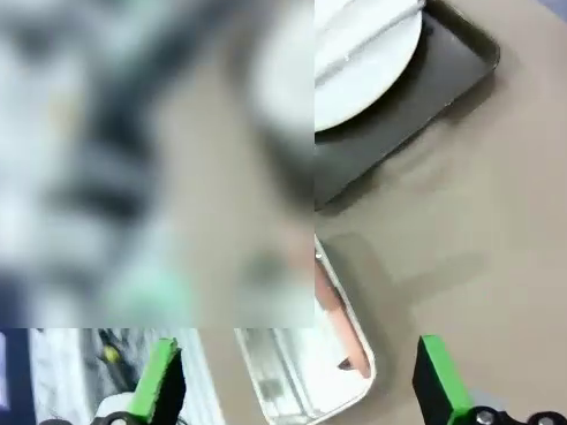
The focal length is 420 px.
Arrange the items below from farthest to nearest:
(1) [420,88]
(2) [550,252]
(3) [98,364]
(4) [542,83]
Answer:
(3) [98,364]
(1) [420,88]
(4) [542,83]
(2) [550,252]

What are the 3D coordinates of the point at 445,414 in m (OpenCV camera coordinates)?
(0.043, 0.054, 0.097)

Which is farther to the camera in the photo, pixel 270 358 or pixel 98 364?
pixel 98 364

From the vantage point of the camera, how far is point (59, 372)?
1.03 metres

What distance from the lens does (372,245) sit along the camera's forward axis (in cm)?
41.5

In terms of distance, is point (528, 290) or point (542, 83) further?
point (542, 83)

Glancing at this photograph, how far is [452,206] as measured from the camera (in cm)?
37.2

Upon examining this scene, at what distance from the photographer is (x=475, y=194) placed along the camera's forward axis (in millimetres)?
360

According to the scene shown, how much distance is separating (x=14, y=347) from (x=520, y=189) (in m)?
1.23

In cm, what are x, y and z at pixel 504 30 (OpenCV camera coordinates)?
(23.8, -20.5, 38.6)

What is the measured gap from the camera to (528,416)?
26.4 centimetres

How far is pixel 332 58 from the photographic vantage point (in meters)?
0.52

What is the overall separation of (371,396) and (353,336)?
0.257 feet

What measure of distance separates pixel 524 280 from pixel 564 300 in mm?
39

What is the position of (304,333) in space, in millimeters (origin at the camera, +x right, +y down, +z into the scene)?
(22, 130, 435)

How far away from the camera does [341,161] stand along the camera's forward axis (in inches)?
18.58

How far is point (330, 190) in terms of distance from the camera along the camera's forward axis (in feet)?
1.53

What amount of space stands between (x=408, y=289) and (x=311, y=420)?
0.16 m

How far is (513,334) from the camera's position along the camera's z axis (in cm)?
29.8

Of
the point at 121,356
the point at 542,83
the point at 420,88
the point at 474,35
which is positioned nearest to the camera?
the point at 542,83

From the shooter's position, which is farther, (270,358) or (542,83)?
(270,358)

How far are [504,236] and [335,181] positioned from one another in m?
0.20

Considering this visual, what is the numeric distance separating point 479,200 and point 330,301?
6.52 inches
